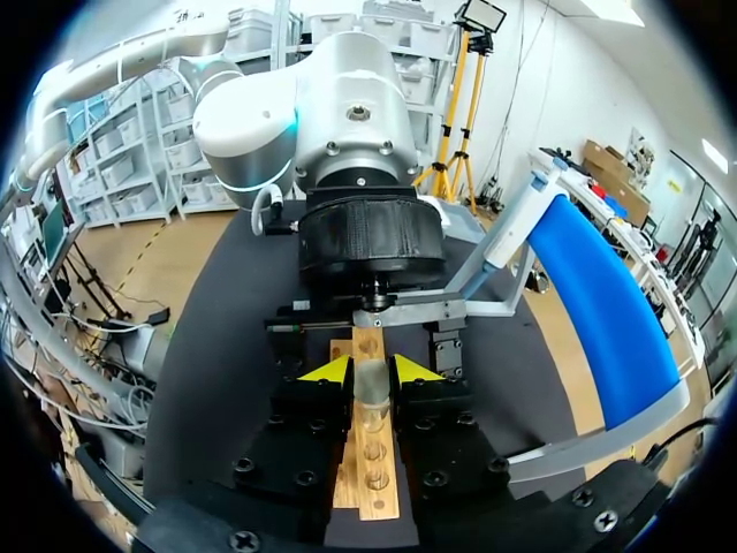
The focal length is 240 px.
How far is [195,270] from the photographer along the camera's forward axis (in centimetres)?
143.3

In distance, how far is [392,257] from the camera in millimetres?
83

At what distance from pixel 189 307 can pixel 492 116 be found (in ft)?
8.497

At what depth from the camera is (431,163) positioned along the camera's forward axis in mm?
1689

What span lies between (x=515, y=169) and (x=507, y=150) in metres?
0.272

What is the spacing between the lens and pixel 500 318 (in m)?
0.404

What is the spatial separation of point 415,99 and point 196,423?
1808 mm

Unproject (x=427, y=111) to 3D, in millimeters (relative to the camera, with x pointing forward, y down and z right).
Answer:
(1377, -1073, 370)

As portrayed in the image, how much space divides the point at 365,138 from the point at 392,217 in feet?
0.274

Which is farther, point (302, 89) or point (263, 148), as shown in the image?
point (263, 148)

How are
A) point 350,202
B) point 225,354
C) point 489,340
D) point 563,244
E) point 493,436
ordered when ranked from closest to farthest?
point 350,202 → point 563,244 → point 493,436 → point 225,354 → point 489,340

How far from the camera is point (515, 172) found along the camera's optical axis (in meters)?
2.218

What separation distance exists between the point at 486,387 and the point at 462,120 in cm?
224.4

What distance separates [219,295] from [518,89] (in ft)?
9.007

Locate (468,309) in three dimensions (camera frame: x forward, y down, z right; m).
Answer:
(0.399, 0.071, 0.166)

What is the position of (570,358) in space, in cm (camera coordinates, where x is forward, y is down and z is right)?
(111.7, 58.9, 129.0)

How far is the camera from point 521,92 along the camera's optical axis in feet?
5.183

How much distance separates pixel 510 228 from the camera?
0.230 m

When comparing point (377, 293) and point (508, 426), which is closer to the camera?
point (377, 293)

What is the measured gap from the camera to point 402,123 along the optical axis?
15.4 cm

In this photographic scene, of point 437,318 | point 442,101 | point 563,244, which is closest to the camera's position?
point 437,318

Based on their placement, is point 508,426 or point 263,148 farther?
point 508,426

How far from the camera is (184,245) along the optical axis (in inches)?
62.91
